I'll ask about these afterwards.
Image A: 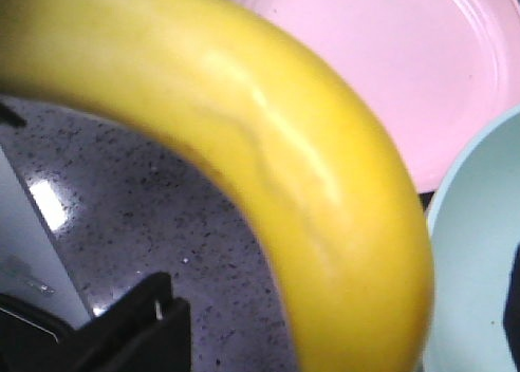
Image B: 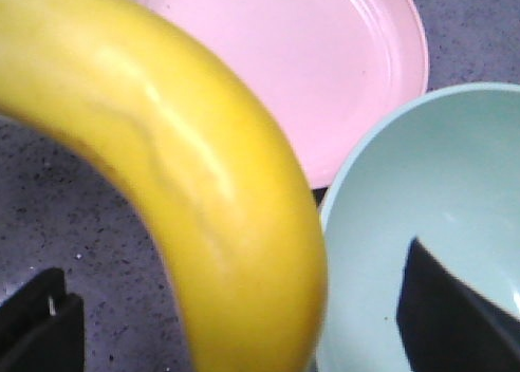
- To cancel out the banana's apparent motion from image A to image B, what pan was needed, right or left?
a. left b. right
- a
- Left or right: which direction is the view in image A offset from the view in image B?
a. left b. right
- a
